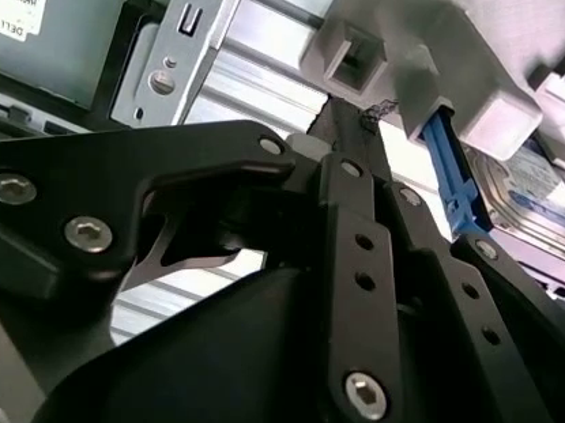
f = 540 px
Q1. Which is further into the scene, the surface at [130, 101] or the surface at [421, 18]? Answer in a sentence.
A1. Of the surface at [130, 101] and the surface at [421, 18], the one sitting further away is the surface at [421, 18].

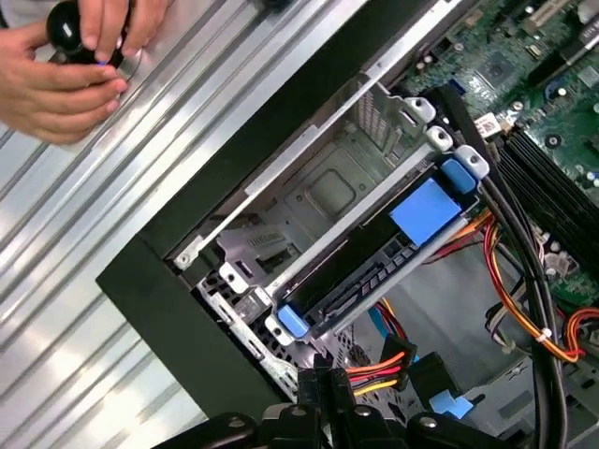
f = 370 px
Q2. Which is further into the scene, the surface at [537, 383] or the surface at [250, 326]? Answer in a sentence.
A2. Of the surface at [537, 383] and the surface at [250, 326], the one sitting further away is the surface at [537, 383].

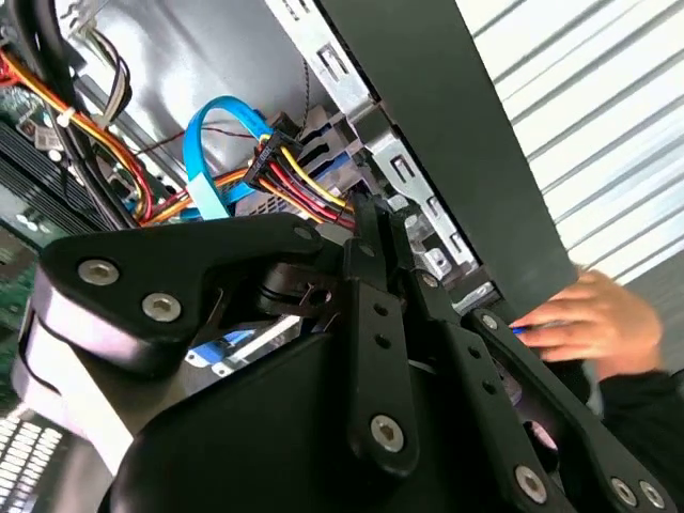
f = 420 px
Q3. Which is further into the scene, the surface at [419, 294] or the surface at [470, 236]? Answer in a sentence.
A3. Of the surface at [419, 294] and the surface at [470, 236], the one sitting further away is the surface at [470, 236].

